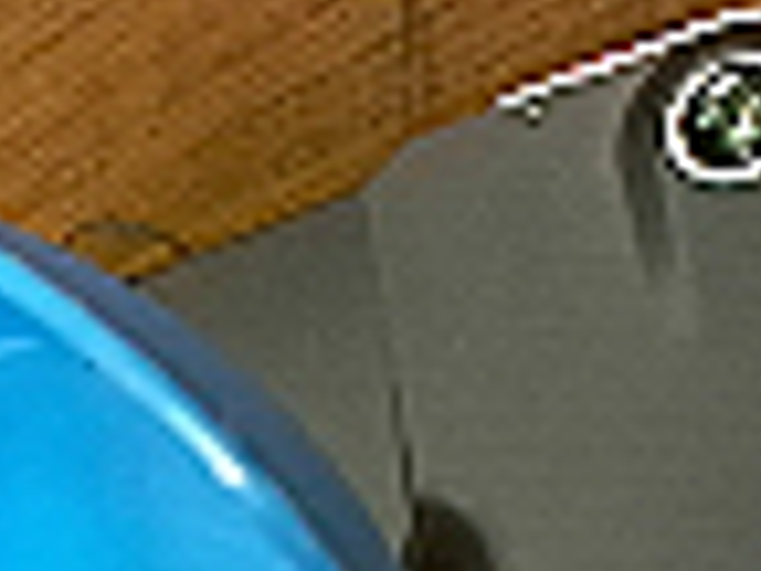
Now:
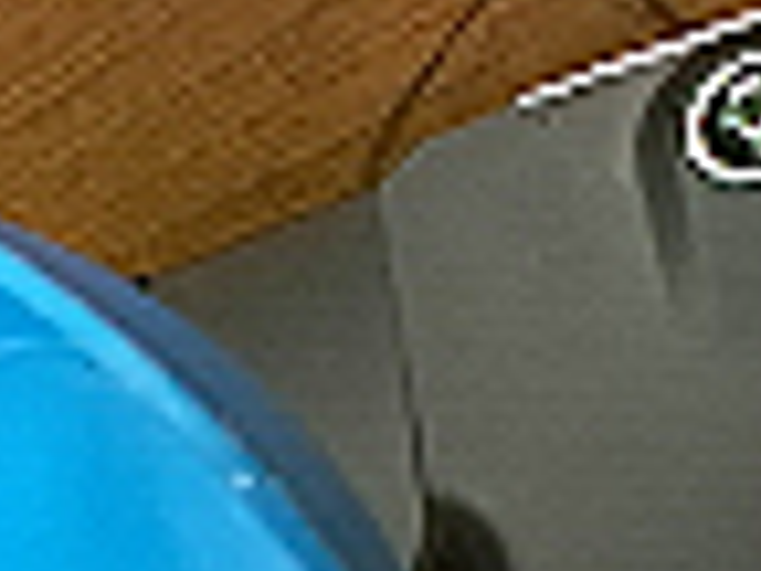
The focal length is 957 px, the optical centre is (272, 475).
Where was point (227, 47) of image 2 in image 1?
[218, 50]
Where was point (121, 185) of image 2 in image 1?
[114, 188]
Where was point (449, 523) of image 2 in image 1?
[437, 522]
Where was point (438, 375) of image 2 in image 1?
[423, 376]
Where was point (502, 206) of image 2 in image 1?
[485, 207]
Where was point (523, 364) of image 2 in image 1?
[506, 365]
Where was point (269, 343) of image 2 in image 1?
[258, 345]
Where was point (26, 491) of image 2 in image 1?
out of view
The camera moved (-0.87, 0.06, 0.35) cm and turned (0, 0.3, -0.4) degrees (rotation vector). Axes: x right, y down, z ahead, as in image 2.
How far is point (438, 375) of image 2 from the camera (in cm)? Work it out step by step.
Match in image 1: (423, 376)
Lens distortion: small
Corrected for the turn = (423, 376) rotated by (0, -0.3, 0.4) degrees = (419, 377)
Disparity in x = 419 - 438 = -19 px
Pixels from centre = 419 - 272 = 147 px
Depth = (focal length · move right - pixels from centre · move ahead) / disparity = (957 · (-0.87) - 147 · 0.35) / (-19) = (-832.59 - 51.45) / (-19) = -884.04 / (-19) = 46.5 cm
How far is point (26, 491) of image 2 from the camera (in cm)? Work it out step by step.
Match in image 1: out of view, so can't triangulate
Depth ≈ 16.9 cm
